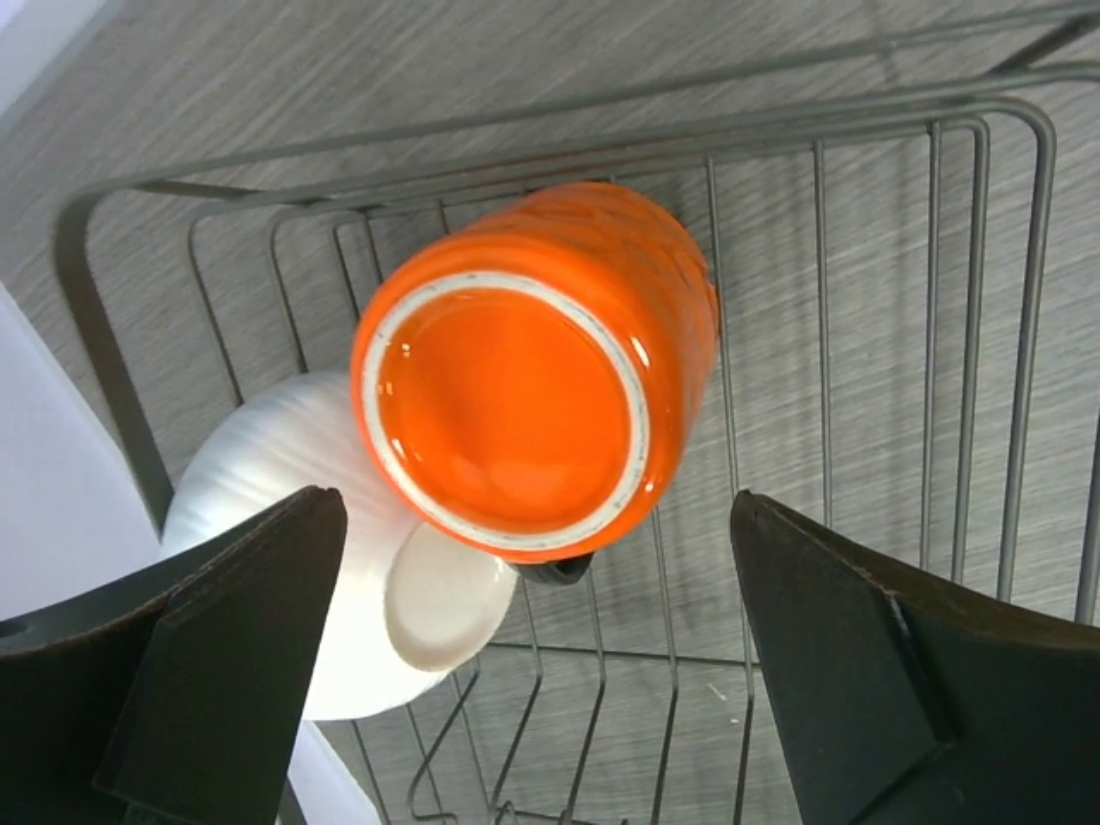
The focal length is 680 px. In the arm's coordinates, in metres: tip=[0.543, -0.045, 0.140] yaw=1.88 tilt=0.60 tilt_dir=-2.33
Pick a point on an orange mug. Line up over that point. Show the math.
Orange mug: pixel (533, 360)
Going straight down, the gripper lands at: (551, 478)
Gap right in the picture ~ -0.004 m
Gap up in the picture ~ 0.029 m
Picture right, in the arm's axes = (cos(yaw), sin(yaw)) = (cos(1.88), sin(1.88)) = (-0.304, 0.953)
Picture up, in the arm's axes = (-sin(yaw), cos(yaw)) = (-0.953, -0.304)
Move = gap right * picture right + gap up * picture up = -0.004 * (-0.304, 0.953) + 0.029 * (-0.953, -0.304) = (-0.026, -0.013) m
New position = tip + move = (0.543, -0.045) + (-0.026, -0.013) = (0.517, -0.058) m
Distance to move = sqrt((-0.026)**2 + (-0.013)**2) = 0.029 m
Lined up before moving (within 0.02 m)? 0.029 >= 0.02, so no
